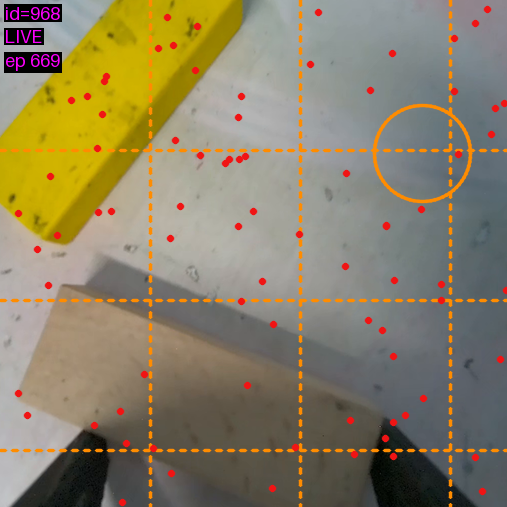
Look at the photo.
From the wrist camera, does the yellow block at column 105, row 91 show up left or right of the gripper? left
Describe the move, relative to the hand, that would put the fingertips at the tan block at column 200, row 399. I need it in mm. 7 left, then 17 up, then 3 back
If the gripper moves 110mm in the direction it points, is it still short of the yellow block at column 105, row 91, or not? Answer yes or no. No.
